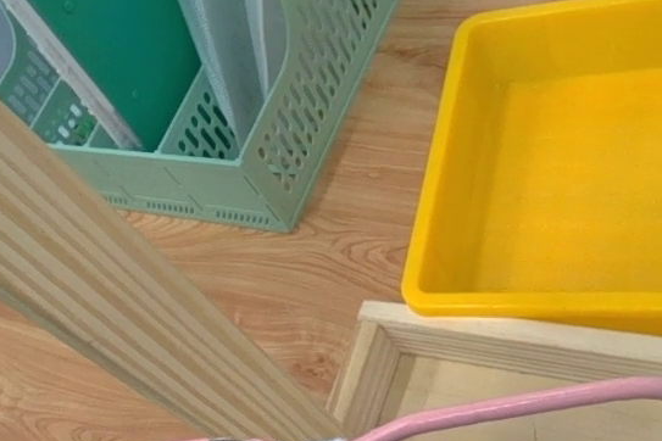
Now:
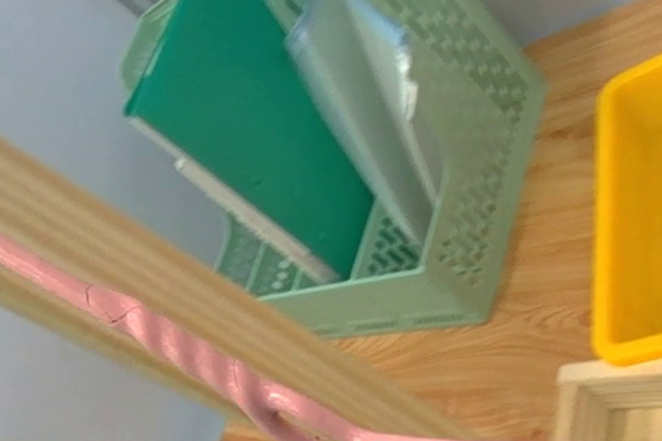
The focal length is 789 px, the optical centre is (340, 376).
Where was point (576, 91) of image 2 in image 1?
[428, 14]
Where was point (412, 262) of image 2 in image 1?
[225, 149]
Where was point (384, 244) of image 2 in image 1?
[199, 121]
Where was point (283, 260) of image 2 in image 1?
[77, 106]
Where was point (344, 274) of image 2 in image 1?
[149, 144]
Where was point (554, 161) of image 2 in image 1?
[391, 81]
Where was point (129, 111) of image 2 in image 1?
out of view
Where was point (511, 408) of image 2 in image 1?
[299, 329]
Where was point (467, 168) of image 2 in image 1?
[306, 64]
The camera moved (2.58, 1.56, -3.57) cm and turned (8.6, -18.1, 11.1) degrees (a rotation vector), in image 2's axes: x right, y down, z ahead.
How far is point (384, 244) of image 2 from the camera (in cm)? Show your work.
Match in image 1: (199, 121)
Lens distortion: small
Corrected for the turn = (199, 121) rotated by (-8.6, 18.1, -11.1) degrees = (417, 256)
Disparity in x = 417 − 384 = 33 px
Pixels from centre = 417 − 340 = 77 px
Depth = (focal length × move right − pixels from centre × move ahead) ÷ disparity = (789 × 2.58 − 77 × (-3.57)) ÷ 33 = (2035.62 − (-274.89)) ÷ 33 = 2310.51 ÷ 33 = 70.0 cm
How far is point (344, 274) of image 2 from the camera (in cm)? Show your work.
Match in image 1: (149, 144)
Lens distortion: small
Corrected for the turn = (149, 144) rotated by (-8.6, 18.1, -11.1) degrees = (375, 288)
Disparity in x = 375 − 344 = 31 px
Pixels from centre = 375 − 340 = 35 px
Depth = (focal length × move right − pixels from centre × move ahead) ÷ disparity = (789 × 2.58 − 35 × (-3.57)) ÷ 31 = (2035.62 − (-124.95)) ÷ 31 = 2160.57 ÷ 31 = 69.7 cm
